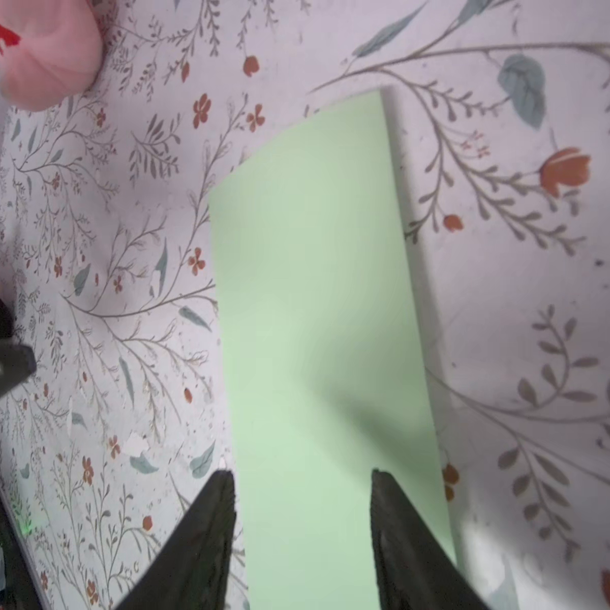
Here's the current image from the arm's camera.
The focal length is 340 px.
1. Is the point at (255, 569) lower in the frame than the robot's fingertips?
Yes.
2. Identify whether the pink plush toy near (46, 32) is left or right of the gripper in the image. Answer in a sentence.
The pink plush toy near (46, 32) is positioned to the gripper's left.
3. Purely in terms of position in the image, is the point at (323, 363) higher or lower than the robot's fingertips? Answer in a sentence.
The point at (323, 363) is higher in the image.
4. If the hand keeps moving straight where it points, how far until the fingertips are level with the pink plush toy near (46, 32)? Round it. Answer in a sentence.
The forward distance from the fingertips along the tool axis to the pink plush toy near (46, 32) is 8 in.
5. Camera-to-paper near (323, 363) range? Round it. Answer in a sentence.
The paper near (323, 363) sits 5 in from the camera.
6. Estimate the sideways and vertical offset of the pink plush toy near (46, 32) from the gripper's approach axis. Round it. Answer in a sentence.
To center the pink plush toy near (46, 32) on the tool axis, the gripper moves 6 in to the left and 5 in up.
